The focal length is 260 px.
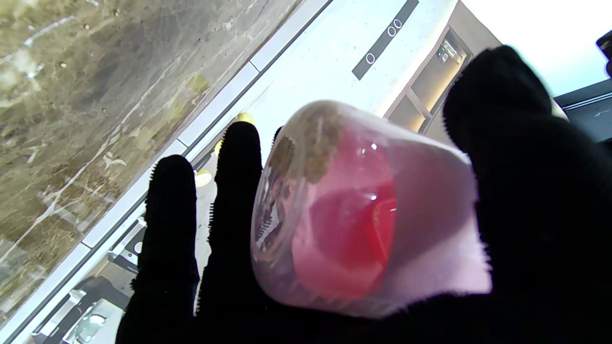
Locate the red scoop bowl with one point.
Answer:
(349,238)

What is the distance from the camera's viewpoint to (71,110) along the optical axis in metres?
0.171

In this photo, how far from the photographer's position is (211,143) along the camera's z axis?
540 mm

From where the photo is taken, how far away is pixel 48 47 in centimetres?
12.4

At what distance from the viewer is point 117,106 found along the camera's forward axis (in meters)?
0.217

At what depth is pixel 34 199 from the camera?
0.206m

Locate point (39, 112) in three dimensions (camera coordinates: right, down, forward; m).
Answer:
(-0.149, -0.034, 0.148)

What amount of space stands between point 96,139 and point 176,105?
129 millimetres

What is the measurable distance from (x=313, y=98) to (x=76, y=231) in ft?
1.705

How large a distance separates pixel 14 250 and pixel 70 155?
0.388ft

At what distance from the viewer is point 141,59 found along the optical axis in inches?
7.83

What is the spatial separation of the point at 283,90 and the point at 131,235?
438 millimetres

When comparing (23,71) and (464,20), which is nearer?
(23,71)

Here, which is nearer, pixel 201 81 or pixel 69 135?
pixel 69 135

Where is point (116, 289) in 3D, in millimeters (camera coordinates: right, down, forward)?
(-338, 222, 484)

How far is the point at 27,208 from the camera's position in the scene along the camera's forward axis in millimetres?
206

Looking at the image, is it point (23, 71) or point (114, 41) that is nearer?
point (23, 71)

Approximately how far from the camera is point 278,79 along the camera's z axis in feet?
2.001
